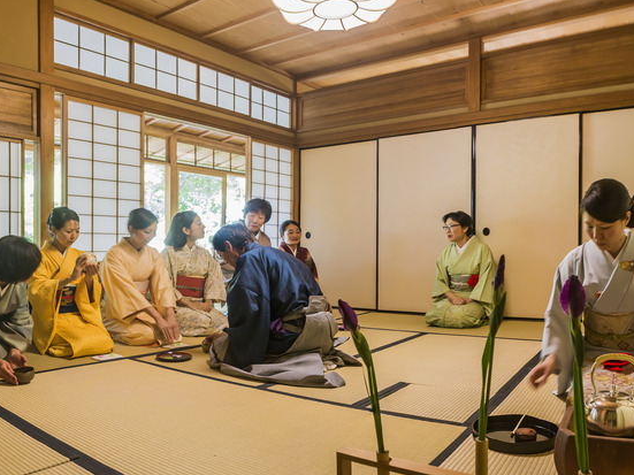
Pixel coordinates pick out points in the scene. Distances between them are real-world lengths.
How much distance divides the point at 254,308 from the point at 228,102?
155 inches

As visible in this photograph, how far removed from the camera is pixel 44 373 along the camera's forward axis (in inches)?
121

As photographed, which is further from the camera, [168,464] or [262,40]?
[262,40]

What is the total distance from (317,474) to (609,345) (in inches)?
59.5

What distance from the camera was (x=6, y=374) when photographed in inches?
107

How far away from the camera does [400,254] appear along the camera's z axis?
658 centimetres

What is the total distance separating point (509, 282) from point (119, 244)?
4163mm

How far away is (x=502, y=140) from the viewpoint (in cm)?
599

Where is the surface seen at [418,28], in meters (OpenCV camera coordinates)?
(1.08, -2.27, 5.73)

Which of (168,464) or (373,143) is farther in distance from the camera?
(373,143)

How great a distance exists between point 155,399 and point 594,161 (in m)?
4.99

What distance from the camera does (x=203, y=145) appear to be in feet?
30.4

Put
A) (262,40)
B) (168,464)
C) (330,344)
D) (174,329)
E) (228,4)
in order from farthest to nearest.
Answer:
(262,40)
(228,4)
(174,329)
(330,344)
(168,464)

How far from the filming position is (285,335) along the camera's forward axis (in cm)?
325

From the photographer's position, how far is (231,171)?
997 cm

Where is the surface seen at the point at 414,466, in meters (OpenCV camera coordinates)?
(0.21, 0.49, 1.13)

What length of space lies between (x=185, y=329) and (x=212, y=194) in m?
8.85

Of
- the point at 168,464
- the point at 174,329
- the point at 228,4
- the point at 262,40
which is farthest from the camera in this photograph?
the point at 262,40

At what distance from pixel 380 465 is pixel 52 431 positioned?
5.28 feet

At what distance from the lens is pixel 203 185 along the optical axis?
42.5 feet

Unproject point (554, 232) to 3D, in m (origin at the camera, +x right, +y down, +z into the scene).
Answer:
(2.51, -0.05, 5.75)

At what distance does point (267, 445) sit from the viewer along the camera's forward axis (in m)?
2.00

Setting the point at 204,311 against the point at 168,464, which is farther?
the point at 204,311
